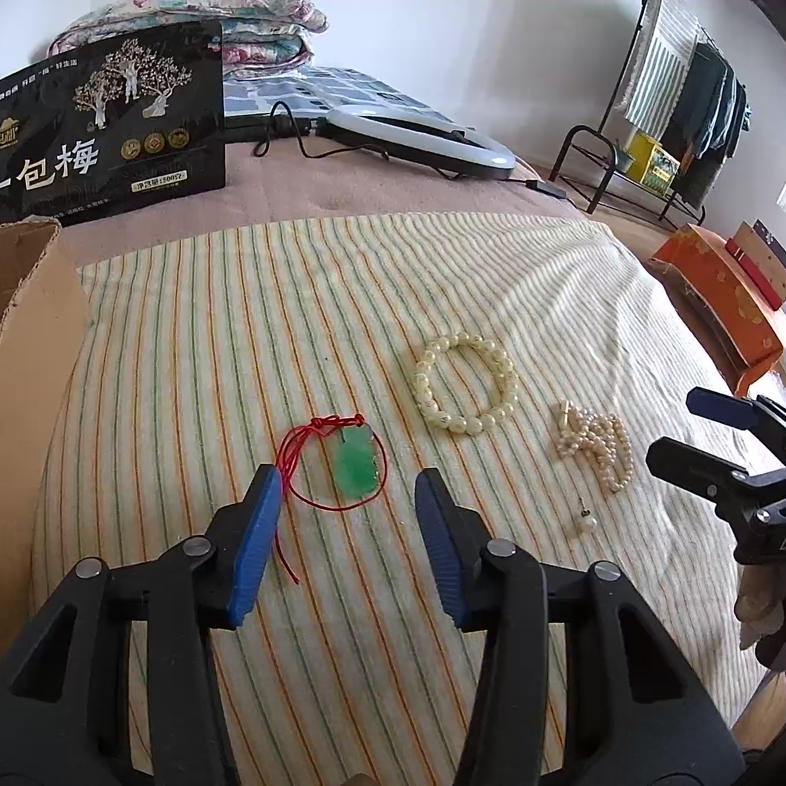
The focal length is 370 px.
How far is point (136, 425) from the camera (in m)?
0.139
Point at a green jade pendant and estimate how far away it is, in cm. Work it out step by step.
Location: (354, 448)
Edge pixels: (349, 426), (358, 499)
Apparent span = sqrt((358 - 349)^2 + (499 - 426)^2) = 74 px
Actual span: about 3.0 cm
Depth = focal length * actual span / apparent span = 370 * 3.0 / 74 = 15.0 cm
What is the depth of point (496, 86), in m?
1.245
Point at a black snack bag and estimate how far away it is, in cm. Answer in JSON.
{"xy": [109, 126], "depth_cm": 19.4}
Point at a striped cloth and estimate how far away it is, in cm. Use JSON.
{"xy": [220, 339], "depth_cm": 17.2}
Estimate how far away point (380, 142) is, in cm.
33.2
